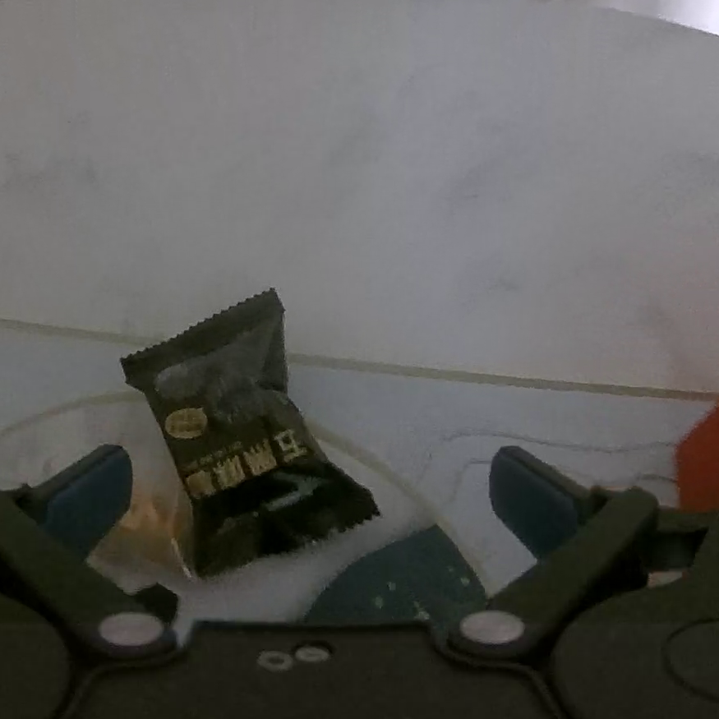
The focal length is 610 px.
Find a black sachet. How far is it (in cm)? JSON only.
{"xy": [265, 492], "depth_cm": 16.5}
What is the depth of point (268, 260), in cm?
24.3
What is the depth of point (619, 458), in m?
0.18
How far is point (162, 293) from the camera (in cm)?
23.7
